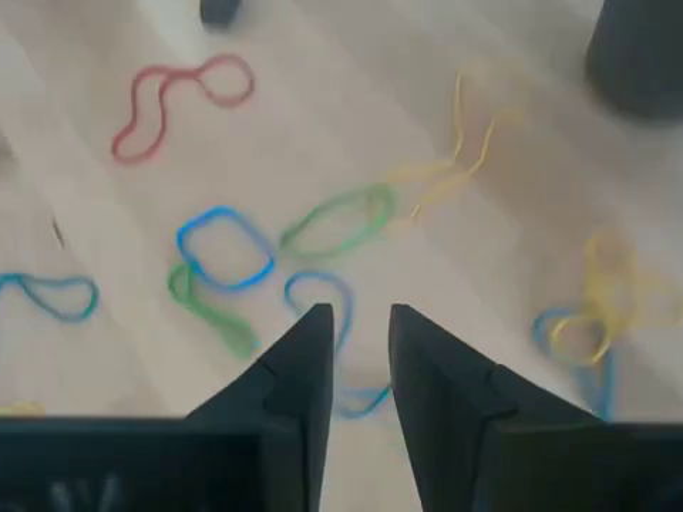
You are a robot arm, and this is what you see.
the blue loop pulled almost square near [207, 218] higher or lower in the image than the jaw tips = higher
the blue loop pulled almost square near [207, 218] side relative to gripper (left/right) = left
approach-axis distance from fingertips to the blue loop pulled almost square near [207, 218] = 202 mm
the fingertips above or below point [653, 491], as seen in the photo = above
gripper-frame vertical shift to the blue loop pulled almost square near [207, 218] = down by 31 mm
